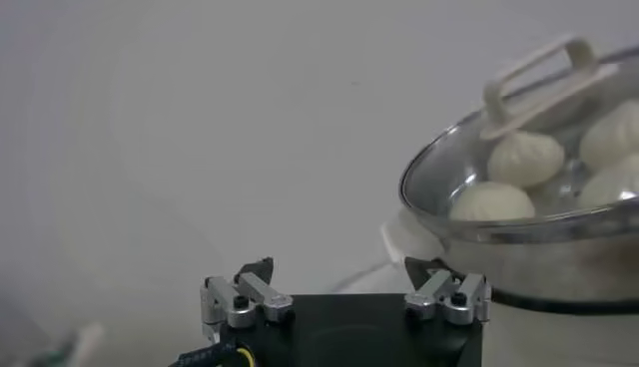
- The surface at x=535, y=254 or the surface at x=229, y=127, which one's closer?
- the surface at x=535, y=254
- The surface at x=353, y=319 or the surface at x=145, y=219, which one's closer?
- the surface at x=353, y=319
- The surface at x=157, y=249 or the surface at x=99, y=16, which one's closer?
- the surface at x=99, y=16
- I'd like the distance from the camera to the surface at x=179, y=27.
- 51.2 centimetres
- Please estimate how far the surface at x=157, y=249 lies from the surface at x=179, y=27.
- 39.5 centimetres
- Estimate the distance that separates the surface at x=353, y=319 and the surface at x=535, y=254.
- 12.3 centimetres
